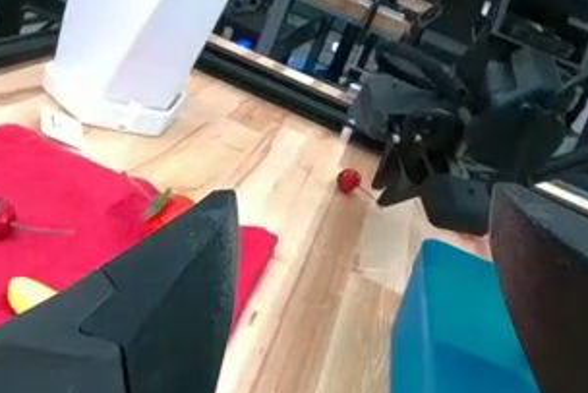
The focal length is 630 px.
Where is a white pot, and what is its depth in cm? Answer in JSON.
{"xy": [140, 18], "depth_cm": 51.5}
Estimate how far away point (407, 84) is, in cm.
57.0
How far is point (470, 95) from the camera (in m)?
0.49
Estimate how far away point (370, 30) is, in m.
2.01
